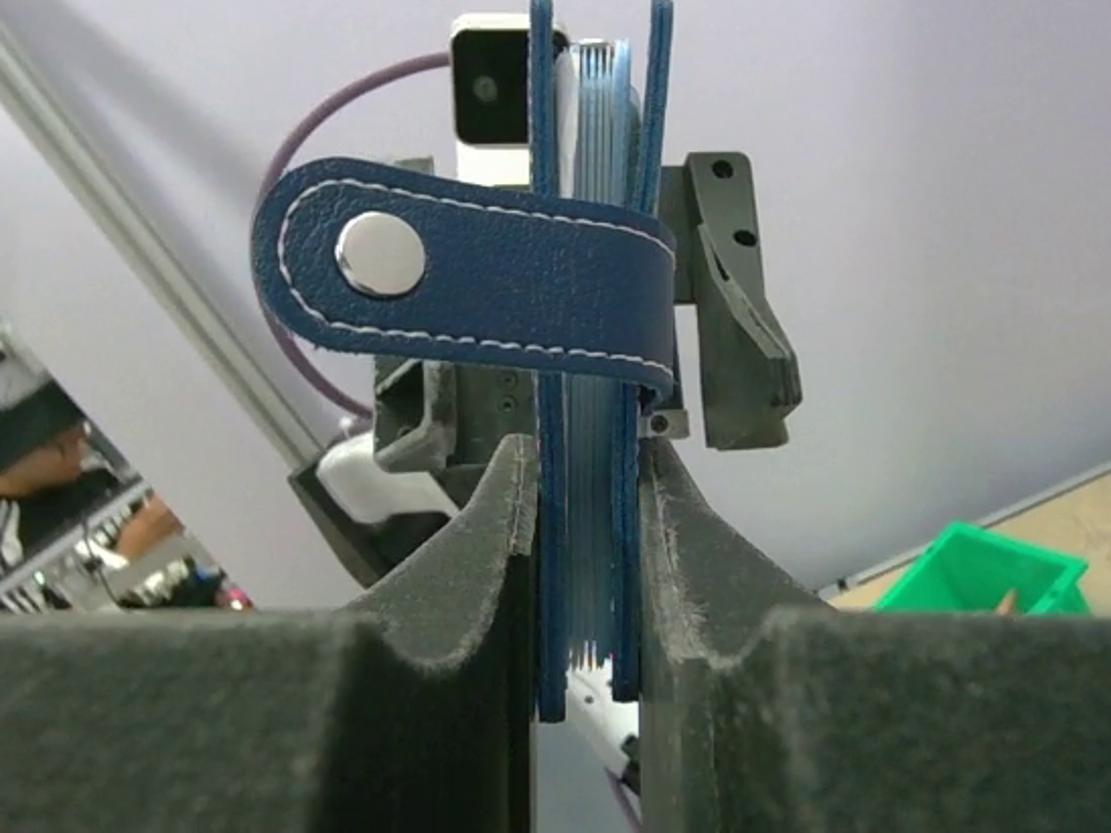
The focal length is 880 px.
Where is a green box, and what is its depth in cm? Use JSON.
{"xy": [974, 564], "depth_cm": 67.6}
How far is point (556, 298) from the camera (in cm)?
10.7
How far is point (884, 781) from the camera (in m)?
0.030
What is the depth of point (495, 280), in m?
0.103
